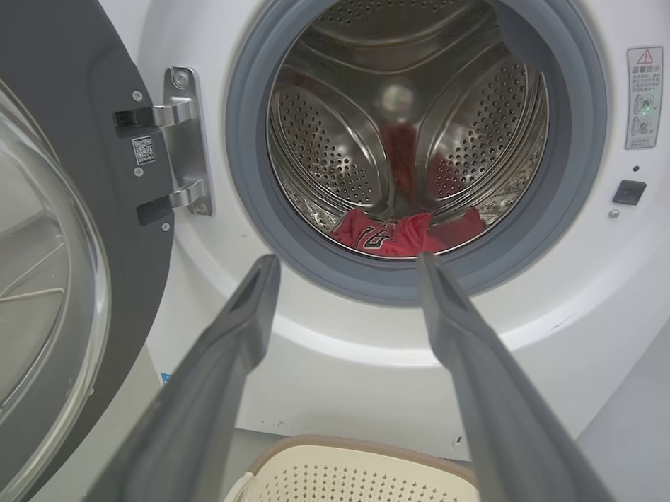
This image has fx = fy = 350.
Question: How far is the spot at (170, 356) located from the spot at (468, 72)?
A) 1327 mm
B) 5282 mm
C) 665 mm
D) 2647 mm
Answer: C) 665 mm

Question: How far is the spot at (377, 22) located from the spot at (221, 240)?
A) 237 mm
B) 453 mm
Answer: B) 453 mm

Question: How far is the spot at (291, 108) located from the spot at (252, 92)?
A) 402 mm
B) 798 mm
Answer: A) 402 mm

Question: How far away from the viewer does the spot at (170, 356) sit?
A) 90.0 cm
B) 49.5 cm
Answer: B) 49.5 cm

